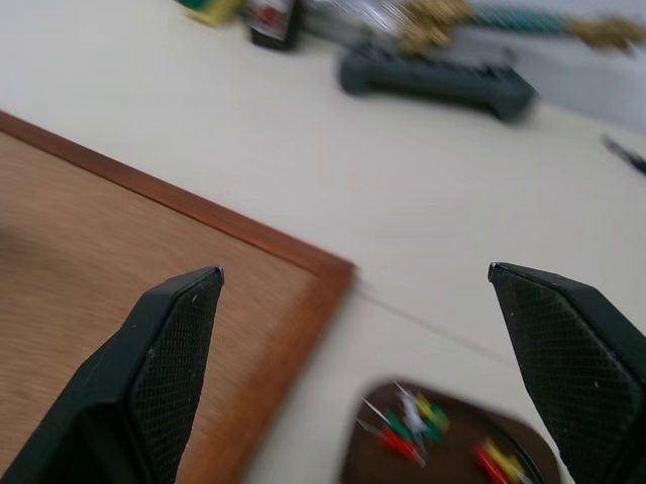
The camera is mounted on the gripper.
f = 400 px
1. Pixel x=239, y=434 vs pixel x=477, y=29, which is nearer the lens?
pixel x=239, y=434
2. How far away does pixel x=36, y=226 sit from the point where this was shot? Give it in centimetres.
22.7 cm
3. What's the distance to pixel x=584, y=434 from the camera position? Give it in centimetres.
6.7 cm
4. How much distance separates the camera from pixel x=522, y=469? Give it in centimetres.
16.5 cm
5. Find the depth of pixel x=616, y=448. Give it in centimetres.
6.1 cm
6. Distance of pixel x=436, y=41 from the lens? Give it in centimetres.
46.9 cm
